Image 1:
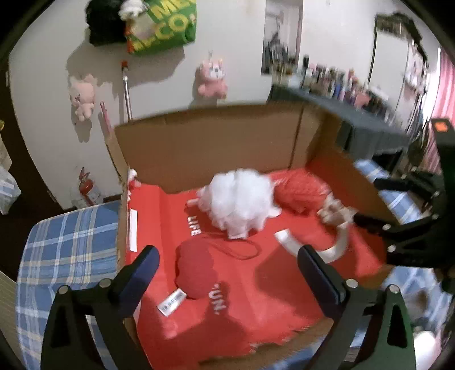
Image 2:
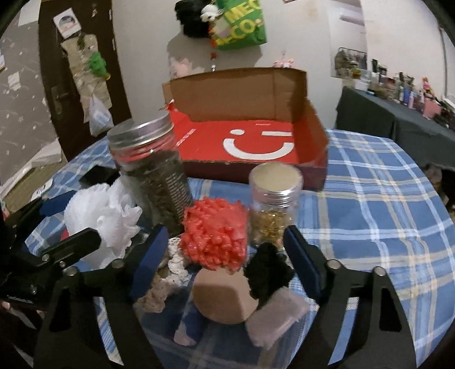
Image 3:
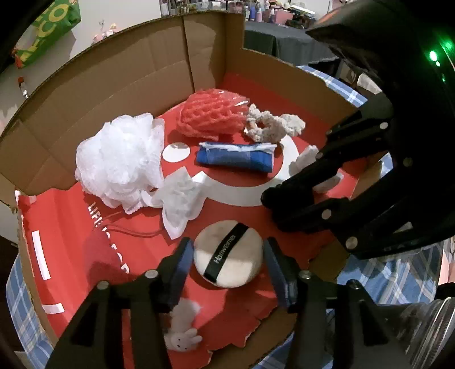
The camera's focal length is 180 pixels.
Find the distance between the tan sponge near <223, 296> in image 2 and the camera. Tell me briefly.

Looks like 11.1 cm.

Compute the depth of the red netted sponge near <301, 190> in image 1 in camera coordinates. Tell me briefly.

Somewhere near 24.0 cm.

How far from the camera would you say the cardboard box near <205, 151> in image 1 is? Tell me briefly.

Maybe 24.6 cm.

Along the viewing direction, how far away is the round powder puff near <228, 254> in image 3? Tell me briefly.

11.7 cm.

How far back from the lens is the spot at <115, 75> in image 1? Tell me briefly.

The camera is 62.7 cm from the spot at <115, 75> in image 1.

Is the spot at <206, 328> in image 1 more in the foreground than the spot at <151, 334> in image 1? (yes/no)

No

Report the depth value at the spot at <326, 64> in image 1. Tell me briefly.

Somewhere near 91.1 cm.

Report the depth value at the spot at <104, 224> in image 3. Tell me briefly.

It's roughly 14.7 cm from the lens.

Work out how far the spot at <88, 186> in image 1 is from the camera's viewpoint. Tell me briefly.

The spot at <88, 186> in image 1 sits about 93.2 cm away.

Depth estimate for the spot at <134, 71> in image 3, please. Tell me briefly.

I'd say 13.7 cm.

